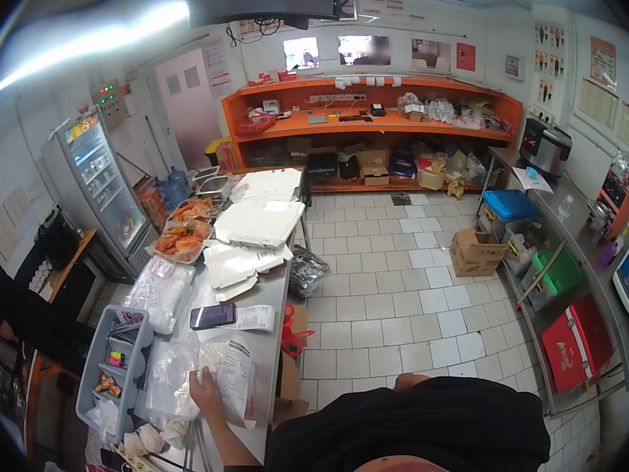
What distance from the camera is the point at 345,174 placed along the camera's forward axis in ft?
8.208

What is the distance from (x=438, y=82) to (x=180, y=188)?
10.702 feet

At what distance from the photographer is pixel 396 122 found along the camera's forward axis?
2004mm

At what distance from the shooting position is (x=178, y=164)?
9.429 ft

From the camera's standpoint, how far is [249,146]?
88.73 inches

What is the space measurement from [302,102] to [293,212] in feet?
6.837

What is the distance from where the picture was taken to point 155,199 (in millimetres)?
2153

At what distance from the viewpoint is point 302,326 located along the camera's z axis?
1225 mm

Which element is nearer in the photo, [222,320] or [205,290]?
[222,320]

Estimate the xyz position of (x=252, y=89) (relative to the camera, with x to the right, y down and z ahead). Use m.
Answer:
(-0.640, -1.501, 2.098)

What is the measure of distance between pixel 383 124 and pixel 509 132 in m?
1.582

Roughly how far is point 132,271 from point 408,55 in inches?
150.47

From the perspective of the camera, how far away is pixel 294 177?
51.03 inches

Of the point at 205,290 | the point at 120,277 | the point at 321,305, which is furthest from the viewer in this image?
the point at 120,277

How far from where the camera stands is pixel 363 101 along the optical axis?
7.923 ft

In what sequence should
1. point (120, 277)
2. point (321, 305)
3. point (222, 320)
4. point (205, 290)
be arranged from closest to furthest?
point (222, 320) < point (205, 290) < point (321, 305) < point (120, 277)

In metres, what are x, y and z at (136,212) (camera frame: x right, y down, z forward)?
(-1.858, -0.229, 2.017)

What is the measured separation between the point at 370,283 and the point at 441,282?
56.6 centimetres

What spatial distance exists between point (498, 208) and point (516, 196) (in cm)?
37.1

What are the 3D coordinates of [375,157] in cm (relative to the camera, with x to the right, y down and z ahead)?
(67.0, -85.4, 249.5)

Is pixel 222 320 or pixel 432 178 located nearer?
pixel 222 320

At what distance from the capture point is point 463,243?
1.612 m

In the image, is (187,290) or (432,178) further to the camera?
(432,178)
